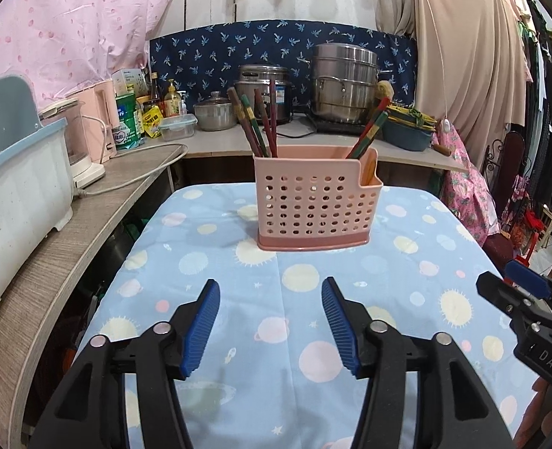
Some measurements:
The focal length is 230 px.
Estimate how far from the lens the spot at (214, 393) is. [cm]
18.0 cm
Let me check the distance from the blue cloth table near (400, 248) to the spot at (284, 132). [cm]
63.1 cm
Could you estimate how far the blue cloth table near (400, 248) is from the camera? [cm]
35.4 cm
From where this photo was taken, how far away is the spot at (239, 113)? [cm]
23.2 cm
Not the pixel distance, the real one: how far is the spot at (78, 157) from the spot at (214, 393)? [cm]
60.8 cm
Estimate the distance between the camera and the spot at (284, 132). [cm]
82.1 cm
